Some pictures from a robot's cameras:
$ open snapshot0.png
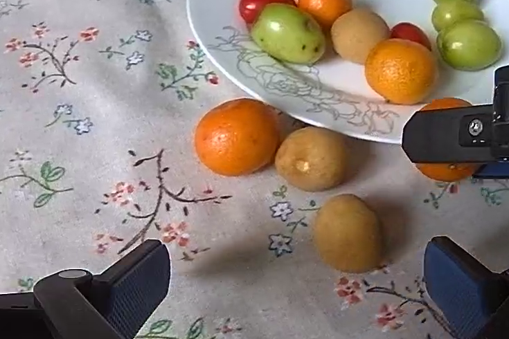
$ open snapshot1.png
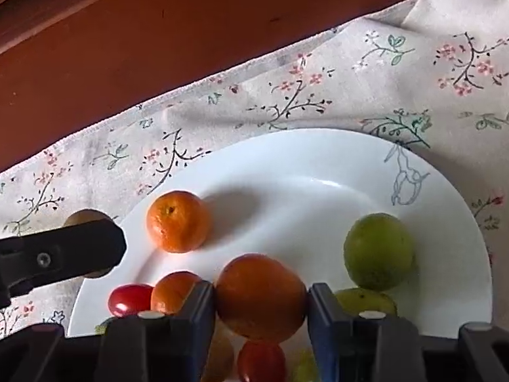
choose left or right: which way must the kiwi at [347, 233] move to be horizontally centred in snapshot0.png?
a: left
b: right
a
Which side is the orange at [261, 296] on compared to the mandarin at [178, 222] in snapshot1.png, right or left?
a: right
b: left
a
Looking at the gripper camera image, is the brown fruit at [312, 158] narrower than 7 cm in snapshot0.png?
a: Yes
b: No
a
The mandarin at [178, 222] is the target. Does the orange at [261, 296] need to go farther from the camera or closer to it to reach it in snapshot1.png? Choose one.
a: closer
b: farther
b
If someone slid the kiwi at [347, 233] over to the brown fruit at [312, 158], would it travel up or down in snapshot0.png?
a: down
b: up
b
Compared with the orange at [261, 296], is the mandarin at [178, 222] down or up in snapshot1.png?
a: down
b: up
b
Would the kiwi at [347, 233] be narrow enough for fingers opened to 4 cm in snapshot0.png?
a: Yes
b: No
a
